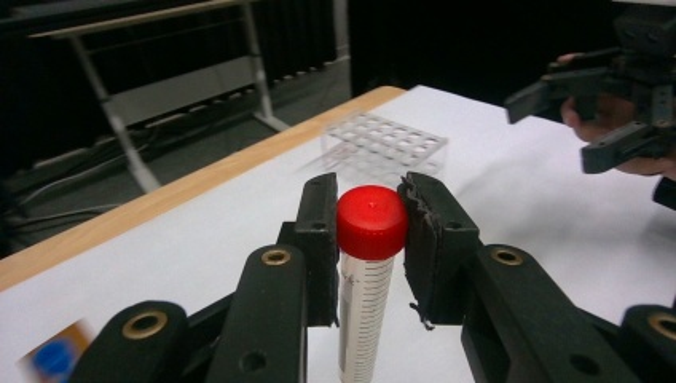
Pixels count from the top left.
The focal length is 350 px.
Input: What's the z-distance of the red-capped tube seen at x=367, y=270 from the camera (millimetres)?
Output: Roughly 97mm from the viewpoint.
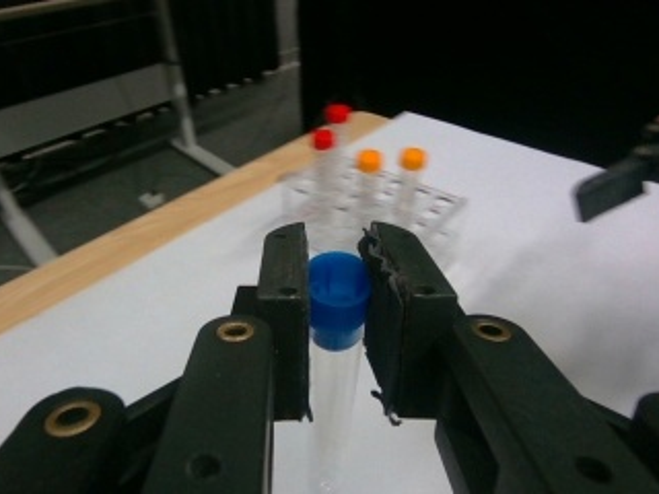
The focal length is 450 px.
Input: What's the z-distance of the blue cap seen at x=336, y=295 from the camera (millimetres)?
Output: Roughly 95mm from the viewpoint.
